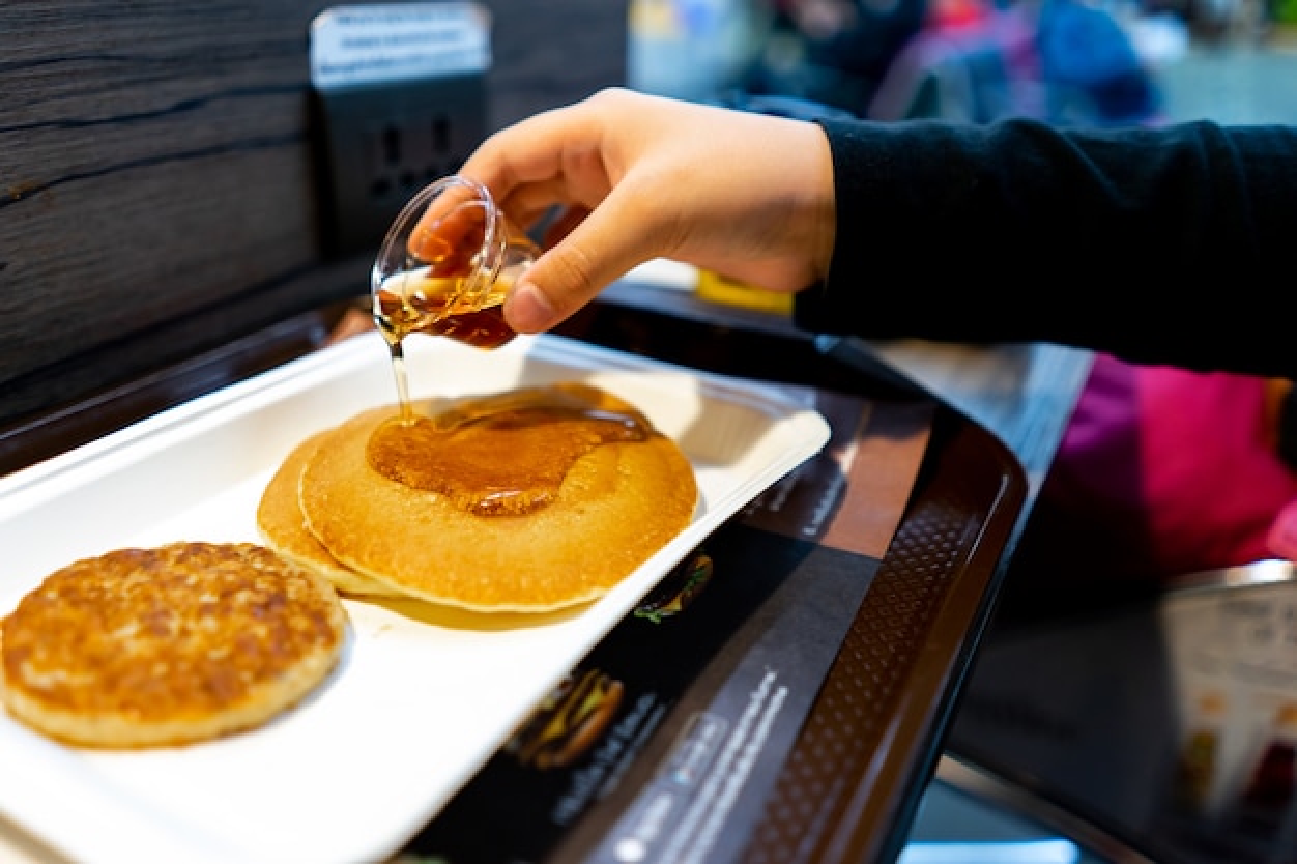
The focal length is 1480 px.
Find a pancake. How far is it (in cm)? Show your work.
Position in the image: (498, 545)
Edges: (307, 525), (688, 521)
Size in pixels = √((688 − 307)² + (525 − 521)²) = 381 px
Actual size ≈ 11.8 cm
Distance = focal length × actual size ÷ size in pixels = 1480 × 11.8 ÷ 381 = 45.8 cm
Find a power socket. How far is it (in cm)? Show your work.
Position in the image: (390, 150)
Edges: (324, 216), (479, 73)
Size in pixels = √((479 − 324)² + (216 − 73)²) = 211 px
Actual size ≈ 9.3 cm
Distance = focal length × actual size ÷ size in pixels = 1480 × 9.3 ÷ 211 = 65.2 cm
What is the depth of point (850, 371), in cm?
57.8
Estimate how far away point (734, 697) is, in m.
0.416
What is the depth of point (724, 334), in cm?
60.5
